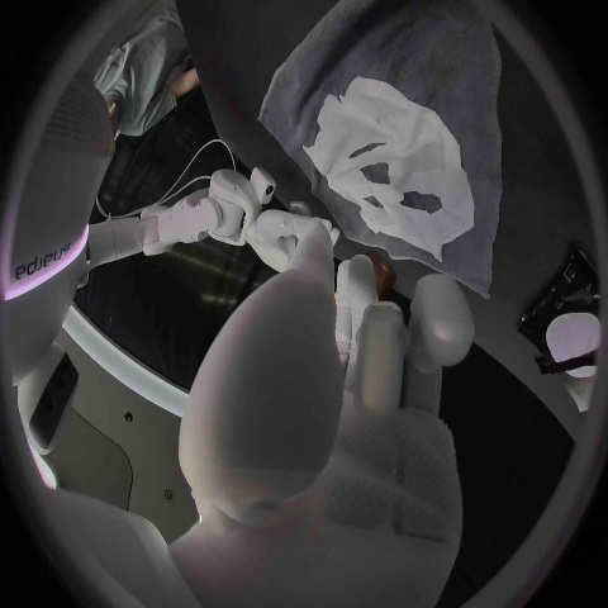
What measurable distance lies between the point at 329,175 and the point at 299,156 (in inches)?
2.60

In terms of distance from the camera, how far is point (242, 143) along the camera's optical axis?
1.270 ft

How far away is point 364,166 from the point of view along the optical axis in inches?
6.63

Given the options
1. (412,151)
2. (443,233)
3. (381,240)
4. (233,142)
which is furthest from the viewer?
(233,142)

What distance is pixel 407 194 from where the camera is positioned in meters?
0.15

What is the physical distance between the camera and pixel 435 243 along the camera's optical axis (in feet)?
0.54

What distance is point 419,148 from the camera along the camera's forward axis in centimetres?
9.7

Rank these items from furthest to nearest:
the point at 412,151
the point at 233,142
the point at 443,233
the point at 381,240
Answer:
the point at 233,142, the point at 381,240, the point at 443,233, the point at 412,151

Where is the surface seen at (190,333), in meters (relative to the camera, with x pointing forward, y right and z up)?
(1.155, -0.898, -0.175)

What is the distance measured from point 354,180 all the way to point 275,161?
25.5 centimetres

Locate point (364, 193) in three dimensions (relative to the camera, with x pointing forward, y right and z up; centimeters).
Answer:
(20.7, 7.9, 12.3)

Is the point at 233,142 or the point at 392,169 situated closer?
the point at 392,169

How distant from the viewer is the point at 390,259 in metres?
0.34

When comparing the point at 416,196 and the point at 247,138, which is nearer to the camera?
the point at 416,196

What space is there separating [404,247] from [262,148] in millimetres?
362

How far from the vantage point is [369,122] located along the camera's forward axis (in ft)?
0.37

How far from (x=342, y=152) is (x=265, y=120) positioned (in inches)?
6.22

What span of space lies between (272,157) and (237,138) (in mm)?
149

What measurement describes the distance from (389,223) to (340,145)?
0.11m

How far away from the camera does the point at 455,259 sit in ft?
0.52

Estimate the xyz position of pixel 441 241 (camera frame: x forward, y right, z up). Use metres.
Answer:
(0.153, 0.153, 0.058)

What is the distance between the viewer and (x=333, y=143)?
165 millimetres
